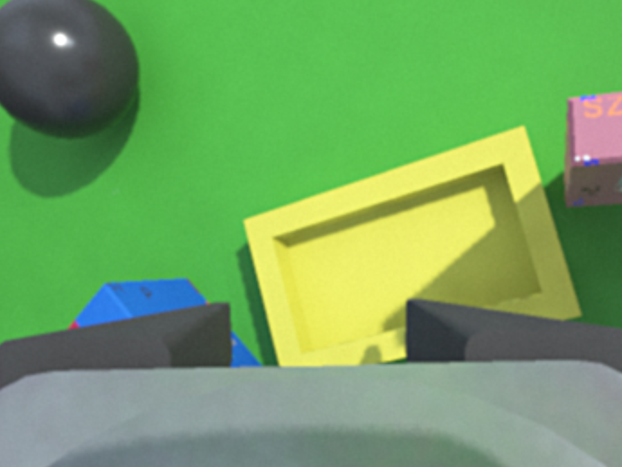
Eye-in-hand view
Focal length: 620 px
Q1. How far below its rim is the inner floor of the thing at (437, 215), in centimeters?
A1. 1.0 cm.

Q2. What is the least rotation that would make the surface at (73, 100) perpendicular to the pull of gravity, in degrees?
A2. 62°.

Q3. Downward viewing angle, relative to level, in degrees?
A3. 68°.

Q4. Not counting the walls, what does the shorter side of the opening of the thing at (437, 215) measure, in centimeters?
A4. 3.6 cm.

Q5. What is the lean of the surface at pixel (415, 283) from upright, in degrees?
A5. 90°.

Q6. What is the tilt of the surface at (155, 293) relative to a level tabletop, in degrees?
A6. 90°.

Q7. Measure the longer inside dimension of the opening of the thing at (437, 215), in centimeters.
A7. 7.1 cm.

